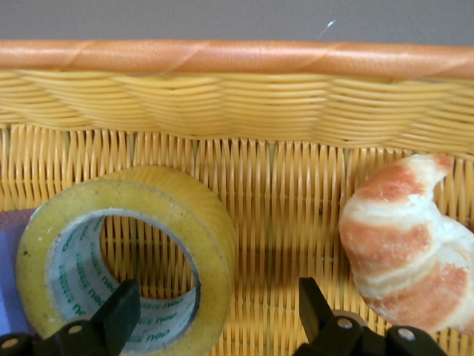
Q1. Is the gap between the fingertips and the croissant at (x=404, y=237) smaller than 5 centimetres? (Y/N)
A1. N

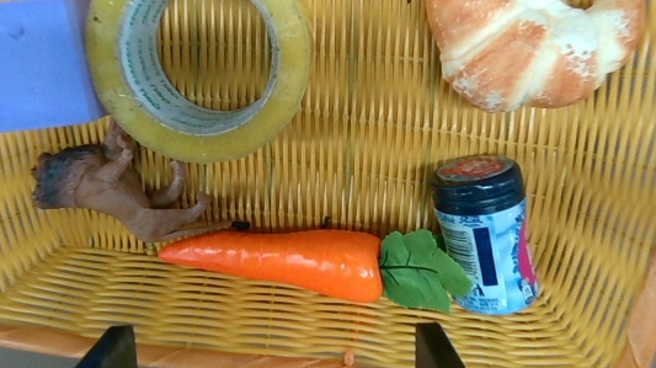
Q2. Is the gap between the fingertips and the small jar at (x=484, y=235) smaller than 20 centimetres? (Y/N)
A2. Y

